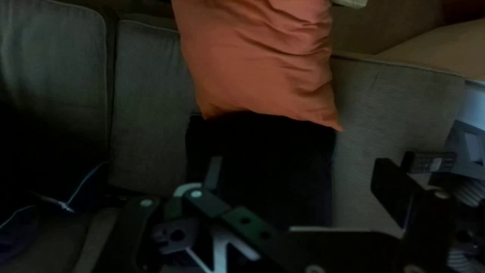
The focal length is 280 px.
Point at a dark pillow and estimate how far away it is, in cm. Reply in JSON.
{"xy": [265, 171], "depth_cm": 68.5}
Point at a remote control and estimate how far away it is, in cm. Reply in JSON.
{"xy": [427, 162], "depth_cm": 60.2}
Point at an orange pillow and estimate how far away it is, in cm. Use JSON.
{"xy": [261, 60], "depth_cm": 58.1}
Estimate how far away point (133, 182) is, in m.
0.949
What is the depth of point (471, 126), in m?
0.729
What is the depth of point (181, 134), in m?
0.896
